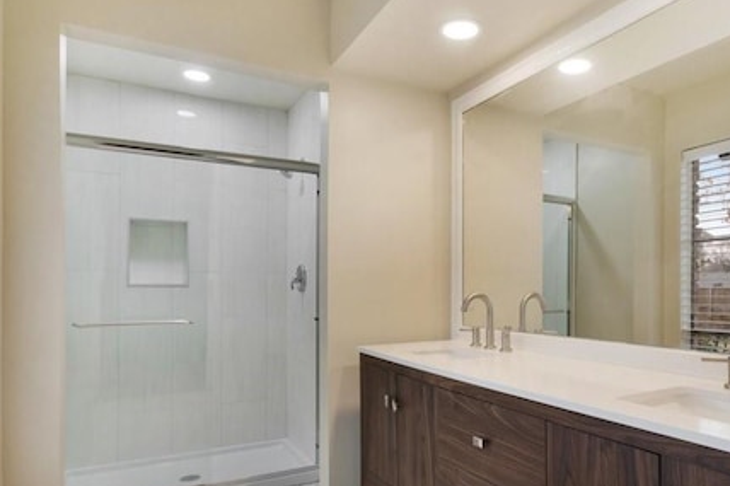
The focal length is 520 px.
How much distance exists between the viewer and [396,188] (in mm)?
2485

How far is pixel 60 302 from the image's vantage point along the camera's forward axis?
6.33ft

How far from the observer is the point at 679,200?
1510 millimetres

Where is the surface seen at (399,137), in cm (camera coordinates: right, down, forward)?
(18, -50, 252)

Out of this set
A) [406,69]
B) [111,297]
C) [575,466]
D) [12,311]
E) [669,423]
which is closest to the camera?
[669,423]

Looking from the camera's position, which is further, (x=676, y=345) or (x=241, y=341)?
(x=241, y=341)

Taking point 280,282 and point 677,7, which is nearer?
point 677,7

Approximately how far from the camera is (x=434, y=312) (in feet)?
8.25

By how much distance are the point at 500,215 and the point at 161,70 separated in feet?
7.20

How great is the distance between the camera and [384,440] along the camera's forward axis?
1989mm

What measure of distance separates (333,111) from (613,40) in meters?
1.19

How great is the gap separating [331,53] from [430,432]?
1.67m

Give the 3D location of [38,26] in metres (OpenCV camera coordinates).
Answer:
(-1.07, -0.71, 1.98)

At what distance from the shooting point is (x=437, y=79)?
249 centimetres

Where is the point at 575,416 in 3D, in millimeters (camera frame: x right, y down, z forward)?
(488, 402, 1117)

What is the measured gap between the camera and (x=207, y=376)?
139 inches

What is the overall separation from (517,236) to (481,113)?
0.63 m

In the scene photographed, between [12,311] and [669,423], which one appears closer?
[669,423]

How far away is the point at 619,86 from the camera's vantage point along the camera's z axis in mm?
1735

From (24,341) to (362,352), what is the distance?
1160mm

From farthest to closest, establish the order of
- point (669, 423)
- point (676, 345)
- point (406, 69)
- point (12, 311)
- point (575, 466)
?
point (406, 69) > point (12, 311) > point (676, 345) > point (575, 466) > point (669, 423)

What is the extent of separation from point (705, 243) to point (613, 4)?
862 millimetres

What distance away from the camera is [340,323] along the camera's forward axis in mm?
2320
